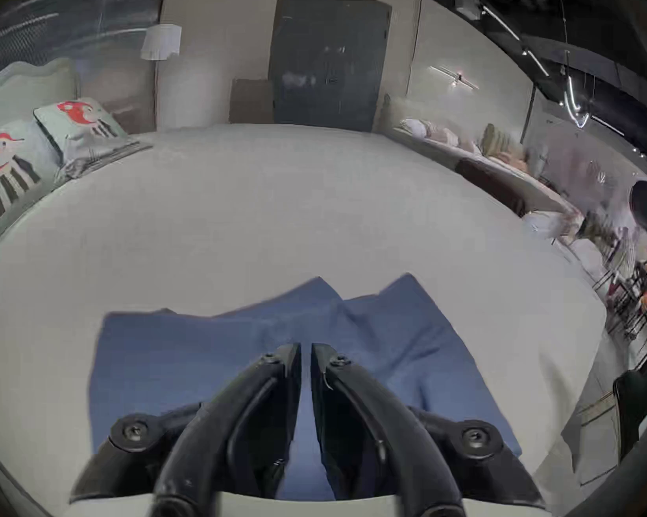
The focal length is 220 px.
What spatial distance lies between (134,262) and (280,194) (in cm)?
23.6

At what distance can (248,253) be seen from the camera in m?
0.224

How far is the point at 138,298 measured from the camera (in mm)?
152

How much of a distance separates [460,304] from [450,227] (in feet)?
0.635

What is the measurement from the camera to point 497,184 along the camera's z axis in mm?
1258

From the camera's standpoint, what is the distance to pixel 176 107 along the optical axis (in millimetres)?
1759

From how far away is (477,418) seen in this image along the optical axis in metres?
0.117

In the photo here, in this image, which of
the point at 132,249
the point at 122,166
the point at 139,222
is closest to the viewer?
the point at 132,249

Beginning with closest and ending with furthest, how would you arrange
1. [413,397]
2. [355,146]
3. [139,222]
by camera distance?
[413,397] < [139,222] < [355,146]

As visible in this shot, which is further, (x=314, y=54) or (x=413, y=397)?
(x=314, y=54)

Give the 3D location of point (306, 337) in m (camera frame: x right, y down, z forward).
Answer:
(-0.012, 0.060, 0.161)

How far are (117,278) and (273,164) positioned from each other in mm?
392

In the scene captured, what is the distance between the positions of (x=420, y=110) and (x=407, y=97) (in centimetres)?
26.8

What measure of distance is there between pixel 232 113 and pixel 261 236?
6.154ft

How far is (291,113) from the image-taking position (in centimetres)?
231.9

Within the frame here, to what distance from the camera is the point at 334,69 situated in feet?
6.766

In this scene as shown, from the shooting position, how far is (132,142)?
21.53 inches

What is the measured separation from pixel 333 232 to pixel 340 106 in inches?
112.59

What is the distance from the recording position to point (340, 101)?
7.747ft

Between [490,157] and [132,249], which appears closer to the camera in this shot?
[132,249]

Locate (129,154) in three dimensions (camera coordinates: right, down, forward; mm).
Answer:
(-633, -339, 492)

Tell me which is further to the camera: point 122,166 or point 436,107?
point 436,107

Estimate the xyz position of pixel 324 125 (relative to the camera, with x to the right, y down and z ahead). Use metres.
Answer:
(0.029, -1.703, 2.533)
